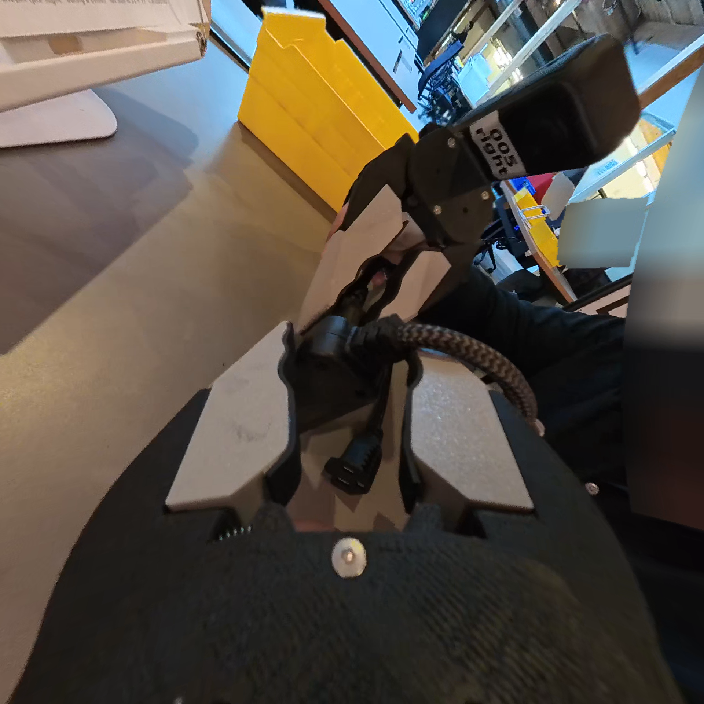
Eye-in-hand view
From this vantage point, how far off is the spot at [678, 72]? 287.9 centimeters
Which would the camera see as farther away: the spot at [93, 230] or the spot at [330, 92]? The spot at [330, 92]
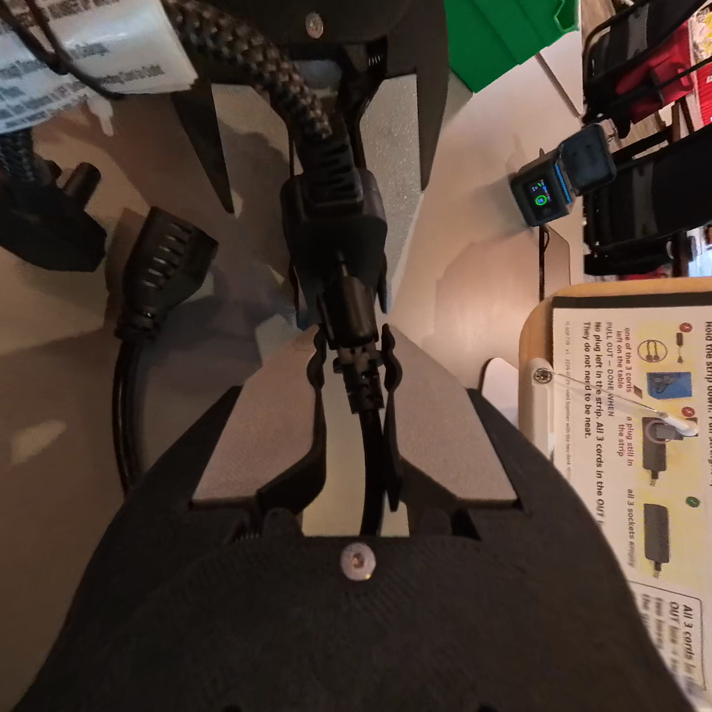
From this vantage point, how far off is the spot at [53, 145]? 14.0 centimeters
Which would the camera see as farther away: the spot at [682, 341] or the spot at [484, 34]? The spot at [484, 34]
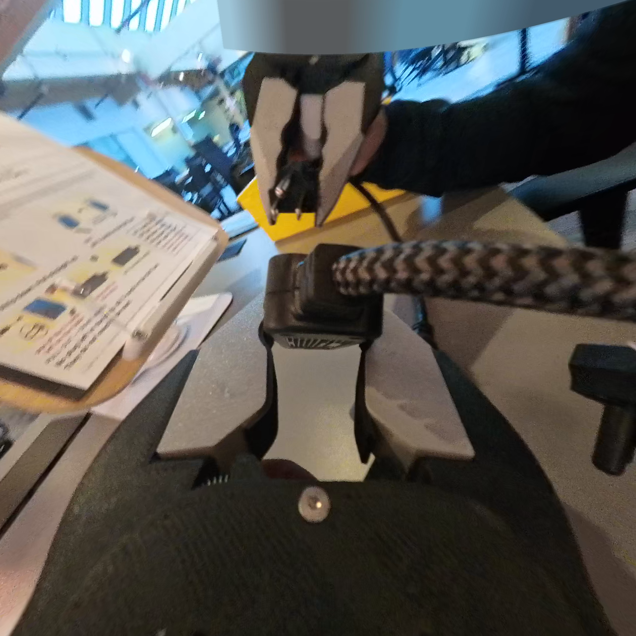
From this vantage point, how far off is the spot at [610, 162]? 35.1 centimeters
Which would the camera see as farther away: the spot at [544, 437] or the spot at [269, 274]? The spot at [544, 437]
